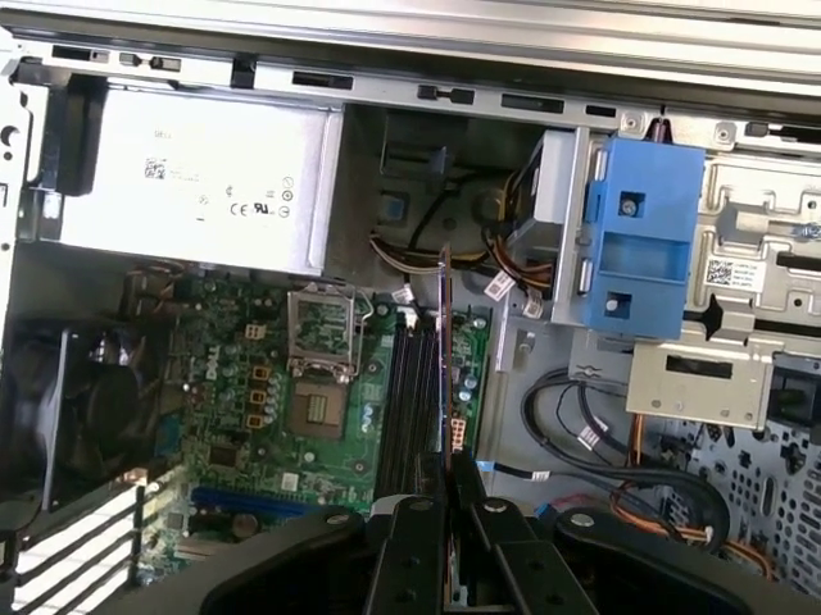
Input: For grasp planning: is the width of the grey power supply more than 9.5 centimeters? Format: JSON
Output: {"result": false}
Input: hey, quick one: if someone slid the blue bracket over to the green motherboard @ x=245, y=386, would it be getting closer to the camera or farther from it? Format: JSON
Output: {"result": "farther"}
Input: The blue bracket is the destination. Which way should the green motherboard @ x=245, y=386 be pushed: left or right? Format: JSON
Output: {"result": "right"}
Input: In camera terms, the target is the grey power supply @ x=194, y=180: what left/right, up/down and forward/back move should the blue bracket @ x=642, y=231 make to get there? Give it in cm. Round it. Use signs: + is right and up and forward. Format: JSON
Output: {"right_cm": -20, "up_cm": 3, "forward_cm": 2}
